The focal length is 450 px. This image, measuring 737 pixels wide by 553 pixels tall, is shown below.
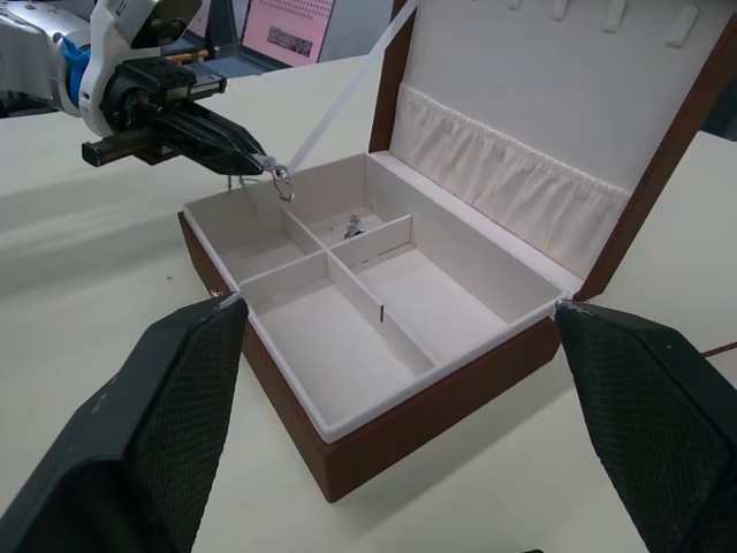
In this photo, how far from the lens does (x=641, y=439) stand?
2.90 inches

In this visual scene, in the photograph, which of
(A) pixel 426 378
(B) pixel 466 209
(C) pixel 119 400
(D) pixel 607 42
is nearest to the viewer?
(C) pixel 119 400

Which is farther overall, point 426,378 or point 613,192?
point 613,192

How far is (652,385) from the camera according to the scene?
7.1 centimetres

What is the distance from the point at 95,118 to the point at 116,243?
0.128 m

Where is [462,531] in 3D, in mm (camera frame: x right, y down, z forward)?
(45, 121, 213)

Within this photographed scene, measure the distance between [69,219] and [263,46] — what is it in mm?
923

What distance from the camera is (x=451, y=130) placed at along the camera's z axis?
1.126 feet

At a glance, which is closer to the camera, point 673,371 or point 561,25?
point 673,371

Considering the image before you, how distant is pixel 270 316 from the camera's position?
310mm

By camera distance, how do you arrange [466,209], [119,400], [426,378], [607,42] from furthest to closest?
[466,209]
[607,42]
[426,378]
[119,400]

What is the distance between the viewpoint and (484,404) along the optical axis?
26.2cm

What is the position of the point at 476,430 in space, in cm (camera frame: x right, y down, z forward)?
(6.0, 8.6, 25.2)

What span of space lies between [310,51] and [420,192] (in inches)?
34.53

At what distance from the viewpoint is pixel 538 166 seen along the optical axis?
0.956ft

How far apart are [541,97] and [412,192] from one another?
0.112 m

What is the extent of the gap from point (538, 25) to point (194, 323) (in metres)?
0.287

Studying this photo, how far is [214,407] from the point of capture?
0.262ft

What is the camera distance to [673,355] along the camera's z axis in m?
0.070

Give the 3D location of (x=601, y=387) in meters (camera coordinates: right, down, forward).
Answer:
(0.045, 0.021, 0.086)

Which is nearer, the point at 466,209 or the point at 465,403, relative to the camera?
the point at 465,403

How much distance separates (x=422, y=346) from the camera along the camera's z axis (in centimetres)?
26.6

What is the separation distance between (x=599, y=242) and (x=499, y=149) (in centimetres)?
9.4
